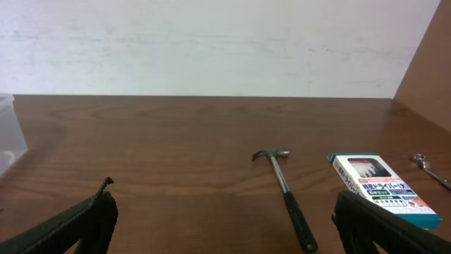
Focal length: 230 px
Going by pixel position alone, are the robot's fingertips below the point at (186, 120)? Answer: Yes.
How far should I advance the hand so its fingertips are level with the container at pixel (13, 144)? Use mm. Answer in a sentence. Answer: In the pointing direction, the distance still to close between the jaws and the container at pixel (13, 144) is 232 mm.
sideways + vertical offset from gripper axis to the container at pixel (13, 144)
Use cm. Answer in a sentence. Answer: The alignment correction needed for the container at pixel (13, 144) in the gripper's frame is 32.7 cm to the left and 10.1 cm down.
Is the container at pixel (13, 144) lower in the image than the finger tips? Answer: No.
